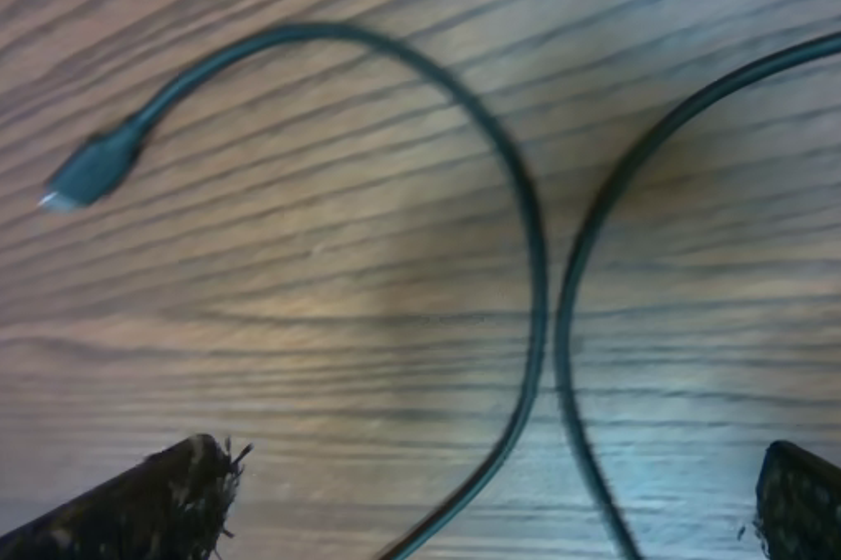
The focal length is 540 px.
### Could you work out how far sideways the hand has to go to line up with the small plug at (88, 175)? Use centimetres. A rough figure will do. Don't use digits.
twelve centimetres left

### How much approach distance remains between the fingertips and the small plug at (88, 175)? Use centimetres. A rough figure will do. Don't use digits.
eight centimetres

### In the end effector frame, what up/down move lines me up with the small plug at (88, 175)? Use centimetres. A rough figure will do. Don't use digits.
three centimetres up

